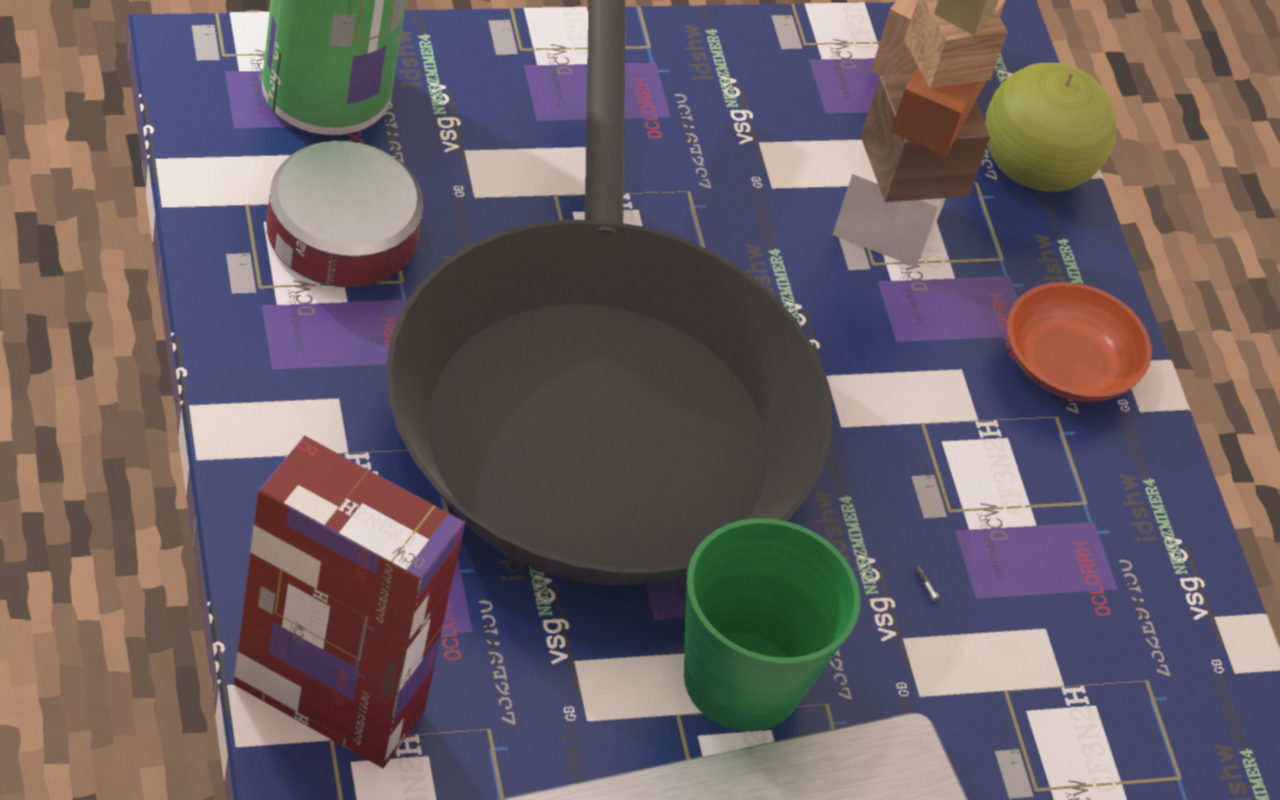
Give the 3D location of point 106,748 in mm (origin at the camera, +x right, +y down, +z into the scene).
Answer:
(-416, 272, 2477)

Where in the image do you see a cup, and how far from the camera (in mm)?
(765, 613), 1640 mm

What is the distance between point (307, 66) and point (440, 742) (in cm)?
41.8

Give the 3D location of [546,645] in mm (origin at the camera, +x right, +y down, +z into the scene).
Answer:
(-48, 126, 1630)

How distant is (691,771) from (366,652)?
0.186 metres

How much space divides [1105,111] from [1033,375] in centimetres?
18.4

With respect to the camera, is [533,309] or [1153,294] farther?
[1153,294]

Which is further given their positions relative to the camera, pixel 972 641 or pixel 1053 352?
pixel 1053 352

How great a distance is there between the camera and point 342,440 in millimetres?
1691

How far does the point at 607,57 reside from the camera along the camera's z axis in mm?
1813

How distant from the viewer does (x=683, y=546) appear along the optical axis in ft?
5.511

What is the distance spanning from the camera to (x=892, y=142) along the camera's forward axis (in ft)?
5.826

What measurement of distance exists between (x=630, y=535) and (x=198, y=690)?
928mm

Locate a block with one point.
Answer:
[952, 47]

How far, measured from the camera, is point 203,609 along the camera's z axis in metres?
1.632

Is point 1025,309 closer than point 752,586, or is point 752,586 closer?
point 752,586

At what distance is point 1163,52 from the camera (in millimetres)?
3189

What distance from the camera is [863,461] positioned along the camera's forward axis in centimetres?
174.2

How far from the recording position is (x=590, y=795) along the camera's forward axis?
1564 millimetres
